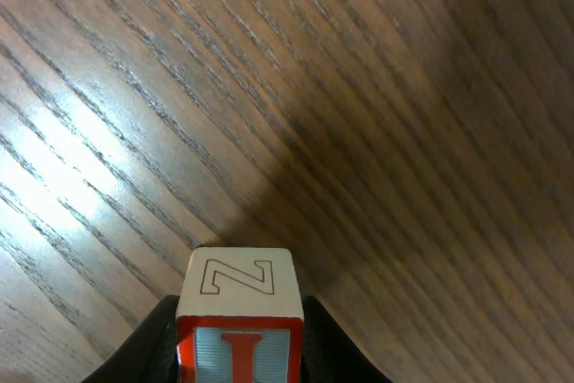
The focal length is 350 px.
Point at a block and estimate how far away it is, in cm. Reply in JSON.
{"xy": [239, 307], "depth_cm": 8.1}
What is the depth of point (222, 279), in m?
0.092
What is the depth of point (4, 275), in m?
0.116
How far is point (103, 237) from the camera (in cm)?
11.0
